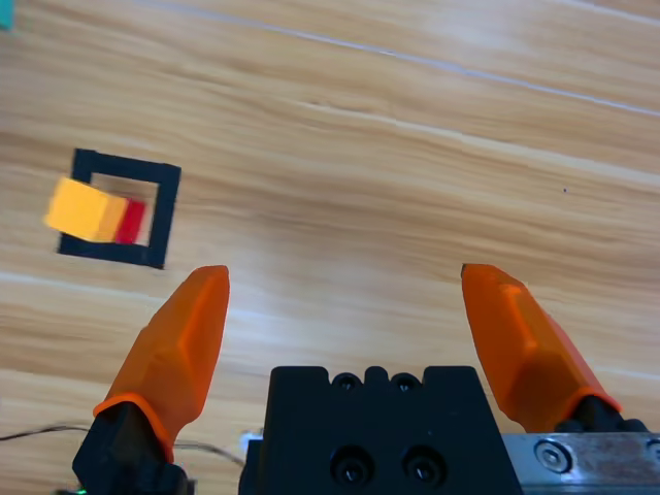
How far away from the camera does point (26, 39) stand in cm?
38.0

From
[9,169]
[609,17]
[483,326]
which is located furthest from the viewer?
[609,17]

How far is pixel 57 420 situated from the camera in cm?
38.8

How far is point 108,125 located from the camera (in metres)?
0.39

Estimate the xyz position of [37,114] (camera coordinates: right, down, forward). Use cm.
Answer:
(-27.9, -13.5, 38.2)

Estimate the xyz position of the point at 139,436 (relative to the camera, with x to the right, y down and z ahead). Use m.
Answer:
(-0.040, 0.038, 0.084)

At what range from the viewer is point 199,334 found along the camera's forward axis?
113mm

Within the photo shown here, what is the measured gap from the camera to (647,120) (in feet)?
1.44

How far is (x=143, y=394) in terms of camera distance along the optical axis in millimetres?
90

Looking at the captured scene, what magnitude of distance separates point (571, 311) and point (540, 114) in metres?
0.21

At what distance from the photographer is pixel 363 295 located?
16.32 inches

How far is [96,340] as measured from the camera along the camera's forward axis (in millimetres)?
390

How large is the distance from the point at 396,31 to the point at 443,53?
54 millimetres

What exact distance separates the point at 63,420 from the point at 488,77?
1.805 feet

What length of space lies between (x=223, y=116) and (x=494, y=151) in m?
0.28

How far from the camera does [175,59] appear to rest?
393 mm

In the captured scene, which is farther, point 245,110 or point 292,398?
point 245,110

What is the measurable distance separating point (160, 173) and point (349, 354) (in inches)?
10.23

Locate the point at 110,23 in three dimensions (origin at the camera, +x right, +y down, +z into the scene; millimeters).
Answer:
(-212, -225, 386)

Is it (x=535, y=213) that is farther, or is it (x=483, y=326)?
(x=535, y=213)

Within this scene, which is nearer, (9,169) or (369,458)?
(369,458)

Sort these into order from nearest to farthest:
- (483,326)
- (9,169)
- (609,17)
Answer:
1. (483,326)
2. (9,169)
3. (609,17)

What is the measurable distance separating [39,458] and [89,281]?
17.8 centimetres
